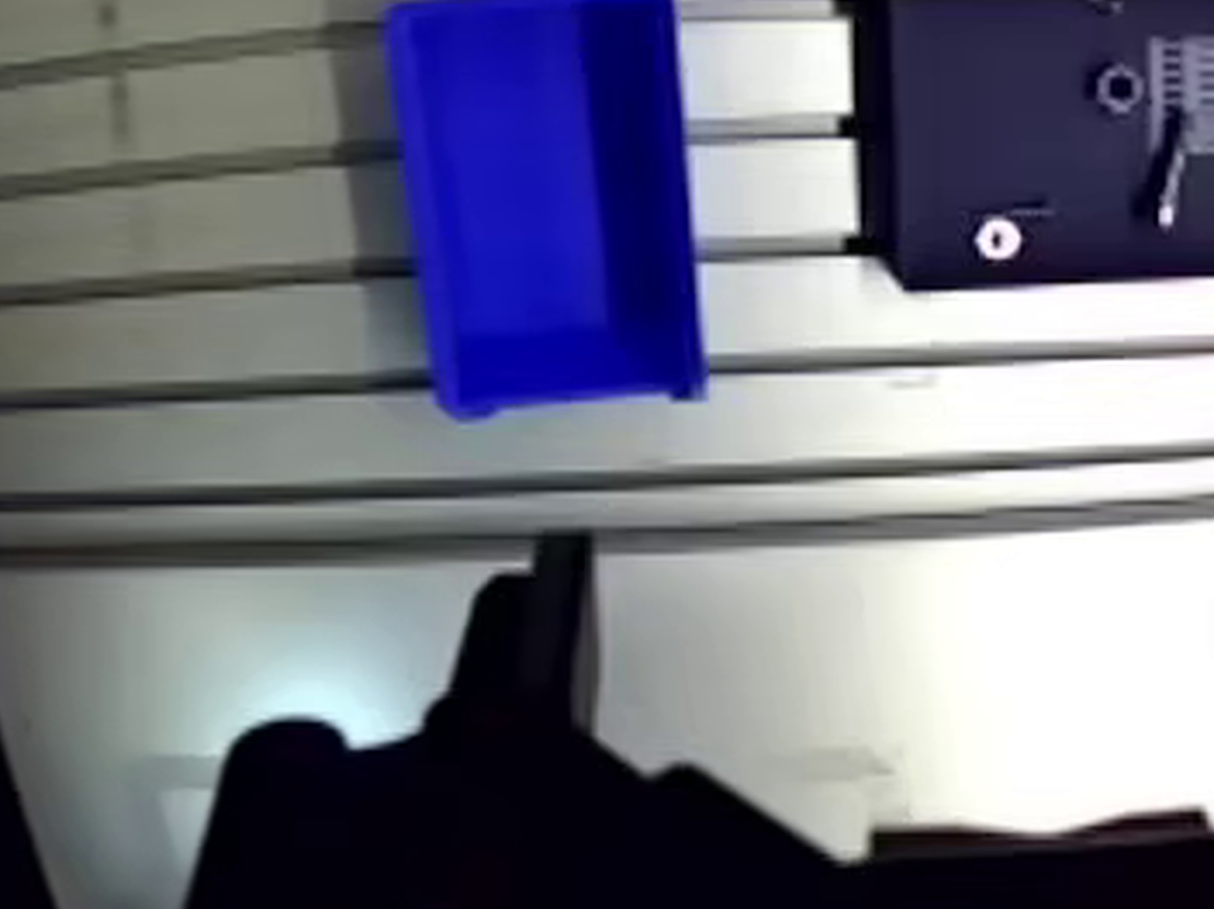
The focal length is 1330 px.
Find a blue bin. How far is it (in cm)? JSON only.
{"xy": [541, 191], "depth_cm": 54.0}
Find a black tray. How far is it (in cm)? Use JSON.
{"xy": [956, 67], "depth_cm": 52.3}
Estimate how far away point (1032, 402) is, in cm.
57.5
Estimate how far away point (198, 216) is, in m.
0.54
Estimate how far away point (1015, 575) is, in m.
0.59
